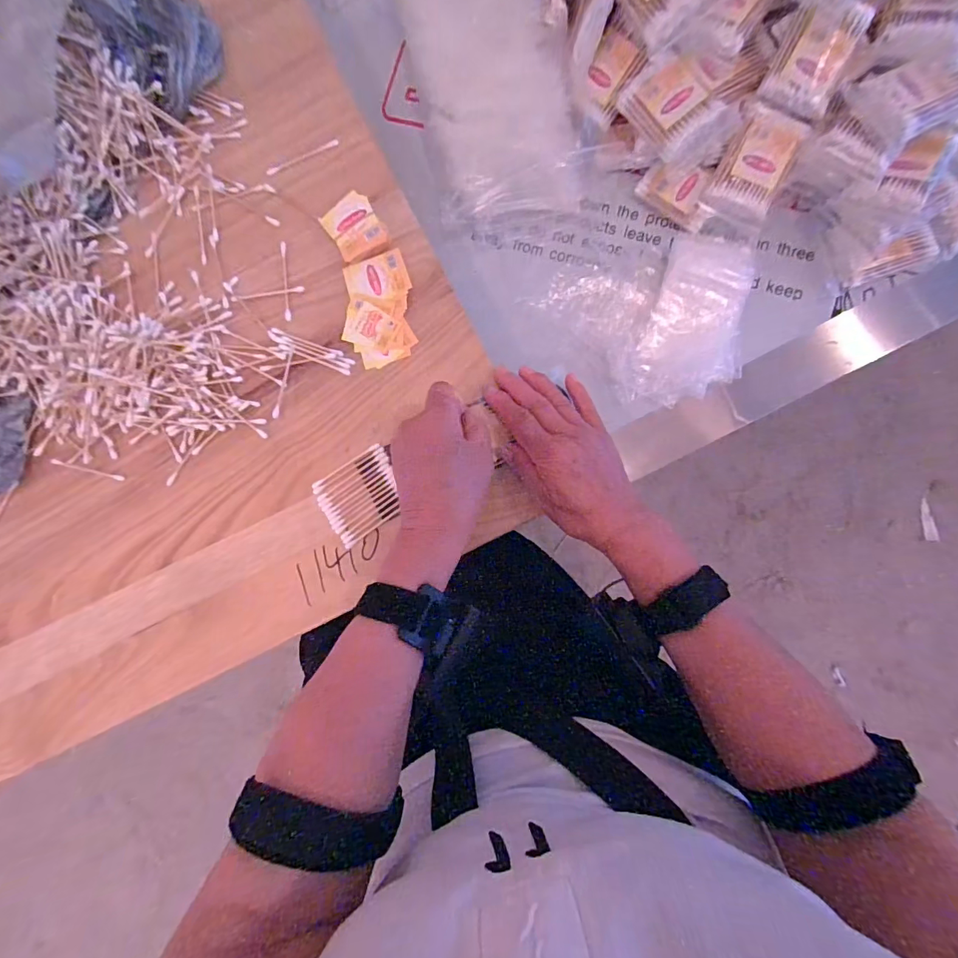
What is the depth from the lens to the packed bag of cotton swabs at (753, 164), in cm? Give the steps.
Edge pixels: (767, 105), (701, 226)
Real size across the view ≈ 11.8 cm
Apparent size = √((767 - 701)² + (226 - 105)²) = 138 px
Focal length ≈ 440 px
Depth = focal length · real size / apparent size = 440 · 11.8 / 138 = 37.6 cm
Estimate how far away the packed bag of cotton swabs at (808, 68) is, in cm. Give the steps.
Edge pixels: (853, 0), (793, 117)
Real size across the view ≈ 10.5 cm
Apparent size = √((853 - 793)² + (117 - 0)²) = 131 px
Depth = focal length · real size / apparent size = 440 · 10.5 / 131 = 35.3 cm
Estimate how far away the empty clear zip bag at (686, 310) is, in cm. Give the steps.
Edge pixels: (702, 236), (669, 406)
Real size across the view ≈ 15.7 cm
Apparent size = √((702 - 669)² + (406 - 236)²) = 173 px
Depth = focal length · real size / apparent size = 440 · 15.7 / 173 = 39.9 cm
